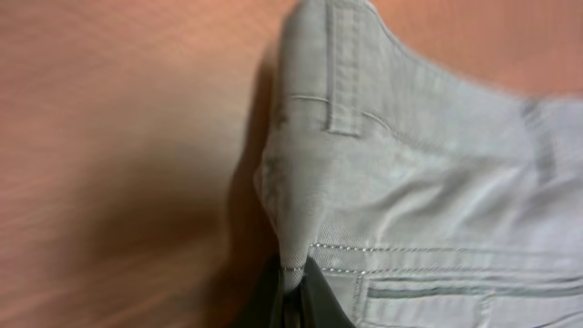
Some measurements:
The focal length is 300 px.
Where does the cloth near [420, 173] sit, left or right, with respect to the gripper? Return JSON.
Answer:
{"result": "right"}
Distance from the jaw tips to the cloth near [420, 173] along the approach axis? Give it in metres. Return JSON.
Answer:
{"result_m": 0.057}
